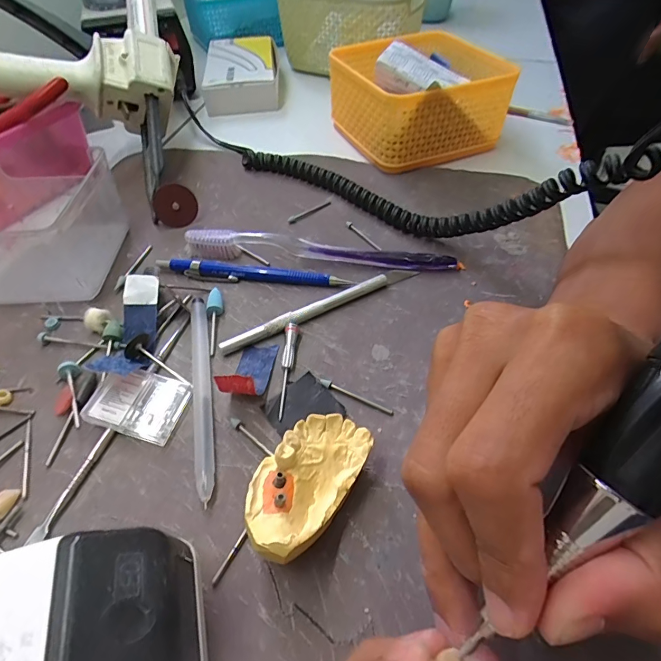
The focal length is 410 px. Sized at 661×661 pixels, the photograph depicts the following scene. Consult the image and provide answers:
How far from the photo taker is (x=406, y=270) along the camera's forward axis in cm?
28.2

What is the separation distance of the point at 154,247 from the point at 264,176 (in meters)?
0.12

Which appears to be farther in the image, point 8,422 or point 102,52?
point 102,52

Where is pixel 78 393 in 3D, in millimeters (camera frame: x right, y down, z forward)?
(-136, 34, 222)

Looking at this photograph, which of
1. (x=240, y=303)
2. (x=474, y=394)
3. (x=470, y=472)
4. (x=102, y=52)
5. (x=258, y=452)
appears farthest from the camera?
(x=102, y=52)

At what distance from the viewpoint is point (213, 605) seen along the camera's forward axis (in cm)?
16.4

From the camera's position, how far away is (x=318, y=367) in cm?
23.6

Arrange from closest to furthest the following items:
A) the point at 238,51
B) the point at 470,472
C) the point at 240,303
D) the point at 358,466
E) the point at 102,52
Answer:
the point at 470,472
the point at 358,466
the point at 240,303
the point at 102,52
the point at 238,51

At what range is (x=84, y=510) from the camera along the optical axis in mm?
189

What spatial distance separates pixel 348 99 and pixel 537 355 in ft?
1.12

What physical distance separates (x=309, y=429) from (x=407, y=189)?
23.9 centimetres

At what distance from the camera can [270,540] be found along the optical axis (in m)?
0.15

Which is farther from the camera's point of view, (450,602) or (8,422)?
(8,422)

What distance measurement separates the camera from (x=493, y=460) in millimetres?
92

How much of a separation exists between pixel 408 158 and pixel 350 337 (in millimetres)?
194

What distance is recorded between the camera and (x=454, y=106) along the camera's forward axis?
33.4 cm

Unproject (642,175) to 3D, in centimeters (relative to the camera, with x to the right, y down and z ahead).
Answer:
(14.7, -7.3, 19.3)

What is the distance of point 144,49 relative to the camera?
335 mm

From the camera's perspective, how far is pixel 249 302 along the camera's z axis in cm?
26.9

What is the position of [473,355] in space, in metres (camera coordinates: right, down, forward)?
(0.043, 0.007, 0.122)

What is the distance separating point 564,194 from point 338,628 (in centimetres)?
23.0

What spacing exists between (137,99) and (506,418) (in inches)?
14.81
